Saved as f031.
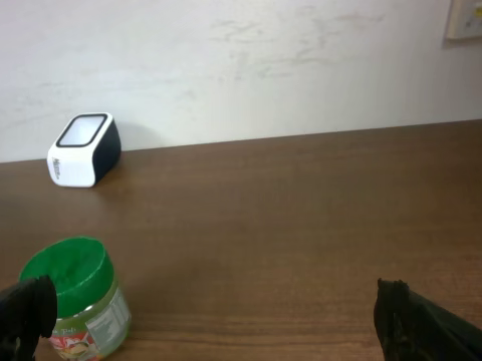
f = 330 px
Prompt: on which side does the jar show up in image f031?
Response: Left

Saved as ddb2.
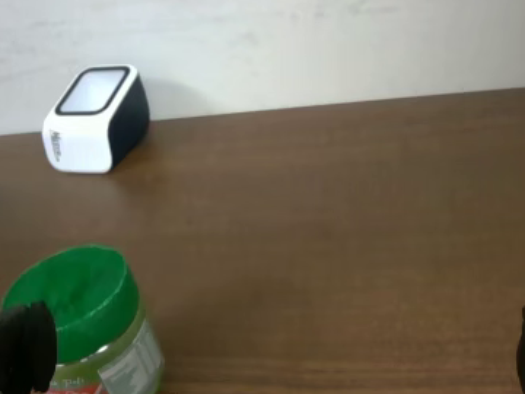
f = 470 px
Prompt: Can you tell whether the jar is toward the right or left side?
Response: Left

